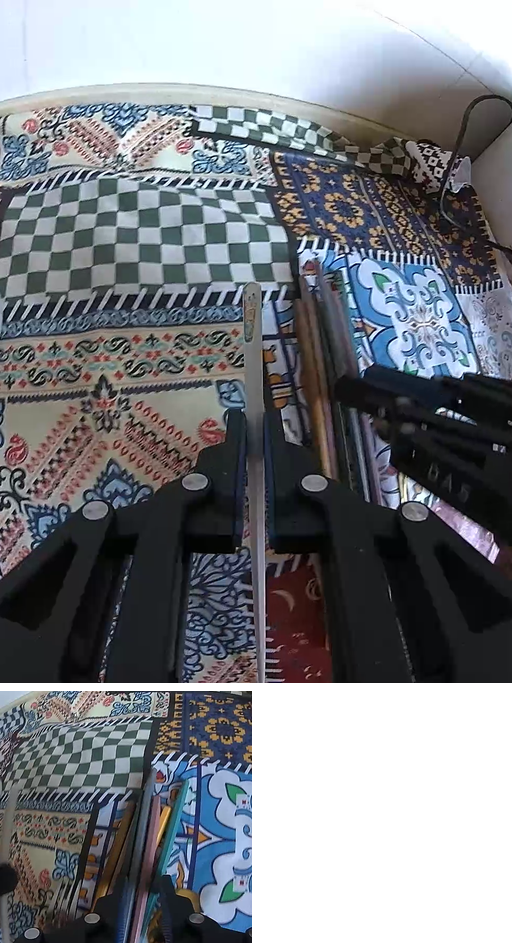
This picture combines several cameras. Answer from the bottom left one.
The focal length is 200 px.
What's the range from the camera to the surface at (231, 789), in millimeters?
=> Its depth is about 137 mm.
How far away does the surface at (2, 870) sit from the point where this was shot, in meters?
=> The depth is 0.096 m.
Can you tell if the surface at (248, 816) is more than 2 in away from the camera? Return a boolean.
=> True
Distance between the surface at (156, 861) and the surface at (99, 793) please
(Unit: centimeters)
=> Roughly 8.0 cm.
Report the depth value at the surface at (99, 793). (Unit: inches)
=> Somewhere near 6.8 in.
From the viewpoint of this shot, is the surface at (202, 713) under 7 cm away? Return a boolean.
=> False
